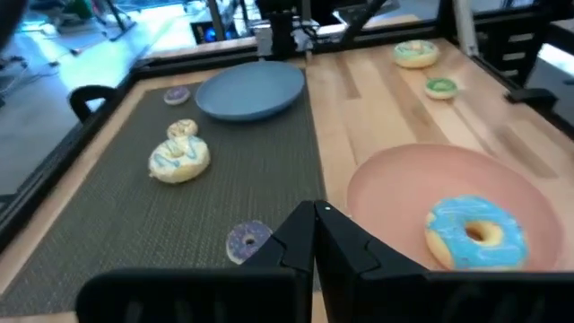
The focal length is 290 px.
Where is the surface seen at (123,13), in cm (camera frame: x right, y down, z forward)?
(-273.3, -249.7, 473.8)

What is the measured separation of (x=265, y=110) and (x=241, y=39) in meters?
0.45

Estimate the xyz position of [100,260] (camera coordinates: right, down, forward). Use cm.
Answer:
(-21.2, 10.8, 32.3)

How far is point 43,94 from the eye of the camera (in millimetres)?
3074

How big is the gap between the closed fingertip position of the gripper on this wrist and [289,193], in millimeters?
255

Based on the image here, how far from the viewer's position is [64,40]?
14.704 ft

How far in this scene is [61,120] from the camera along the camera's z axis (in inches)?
101.53

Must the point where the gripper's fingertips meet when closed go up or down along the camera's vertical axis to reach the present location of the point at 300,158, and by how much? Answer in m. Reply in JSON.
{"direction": "up", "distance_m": 0.028}

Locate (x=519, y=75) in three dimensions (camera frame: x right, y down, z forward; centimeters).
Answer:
(58.7, -22.6, 73.3)

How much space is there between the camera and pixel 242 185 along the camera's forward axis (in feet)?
1.26

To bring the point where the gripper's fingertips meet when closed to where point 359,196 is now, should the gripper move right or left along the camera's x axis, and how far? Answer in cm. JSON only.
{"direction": "right", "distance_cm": 6.9}

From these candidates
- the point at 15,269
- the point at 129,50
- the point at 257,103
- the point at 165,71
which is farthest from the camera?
the point at 129,50

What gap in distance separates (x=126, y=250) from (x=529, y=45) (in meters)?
0.93

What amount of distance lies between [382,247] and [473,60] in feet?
2.14

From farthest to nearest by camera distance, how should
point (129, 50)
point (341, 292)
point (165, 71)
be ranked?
point (129, 50)
point (165, 71)
point (341, 292)

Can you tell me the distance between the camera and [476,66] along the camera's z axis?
0.55 m

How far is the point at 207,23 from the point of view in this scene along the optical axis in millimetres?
2603

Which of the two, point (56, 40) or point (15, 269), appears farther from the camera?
point (56, 40)

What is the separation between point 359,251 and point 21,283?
1.339 feet

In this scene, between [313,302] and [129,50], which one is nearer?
[313,302]

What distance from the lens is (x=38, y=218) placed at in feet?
1.27

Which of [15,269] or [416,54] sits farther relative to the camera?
[416,54]

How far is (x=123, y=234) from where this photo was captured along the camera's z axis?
0.35 m

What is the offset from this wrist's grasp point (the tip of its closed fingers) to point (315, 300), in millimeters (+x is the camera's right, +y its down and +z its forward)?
(13, 103, 151)

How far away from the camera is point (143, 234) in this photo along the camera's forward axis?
343 mm

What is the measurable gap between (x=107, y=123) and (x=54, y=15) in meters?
5.94

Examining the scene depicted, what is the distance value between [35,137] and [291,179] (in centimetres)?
295.0
